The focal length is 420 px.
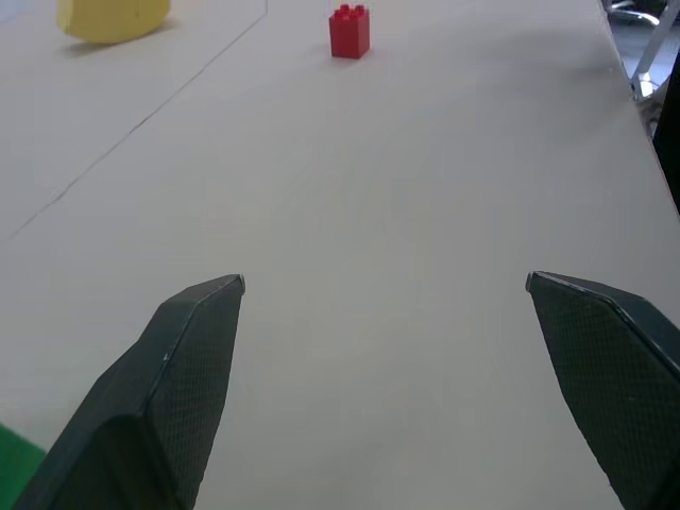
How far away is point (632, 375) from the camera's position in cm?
6.7

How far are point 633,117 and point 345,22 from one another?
27.6 centimetres

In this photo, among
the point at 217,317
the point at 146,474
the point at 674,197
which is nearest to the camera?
the point at 146,474

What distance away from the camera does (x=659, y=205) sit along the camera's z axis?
24.8 centimetres

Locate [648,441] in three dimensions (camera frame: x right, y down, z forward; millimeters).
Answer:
(47, 28, 63)

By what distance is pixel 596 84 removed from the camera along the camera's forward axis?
1.193ft

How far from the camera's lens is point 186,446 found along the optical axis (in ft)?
0.212

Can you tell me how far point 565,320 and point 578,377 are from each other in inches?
0.46

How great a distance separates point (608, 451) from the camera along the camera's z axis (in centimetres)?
7.2

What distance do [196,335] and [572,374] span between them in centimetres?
7.2

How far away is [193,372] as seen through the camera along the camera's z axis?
0.069 meters

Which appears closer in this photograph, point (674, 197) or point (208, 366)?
point (208, 366)

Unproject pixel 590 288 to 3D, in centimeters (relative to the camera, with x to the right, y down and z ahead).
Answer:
(4.9, 0.6, 8.1)

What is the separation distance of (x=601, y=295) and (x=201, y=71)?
46.6cm

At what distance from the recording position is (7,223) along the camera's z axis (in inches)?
11.58

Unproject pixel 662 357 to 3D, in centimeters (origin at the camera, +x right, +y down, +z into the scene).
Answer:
(4.8, 1.5, 6.2)

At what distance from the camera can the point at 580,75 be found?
0.377m

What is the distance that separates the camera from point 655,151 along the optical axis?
29.3cm

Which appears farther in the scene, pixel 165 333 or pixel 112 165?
pixel 112 165

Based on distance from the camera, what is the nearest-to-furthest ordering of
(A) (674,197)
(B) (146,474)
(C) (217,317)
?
1. (B) (146,474)
2. (C) (217,317)
3. (A) (674,197)

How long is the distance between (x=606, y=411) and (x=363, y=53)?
1.456 feet

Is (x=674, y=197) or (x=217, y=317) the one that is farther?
(x=674, y=197)
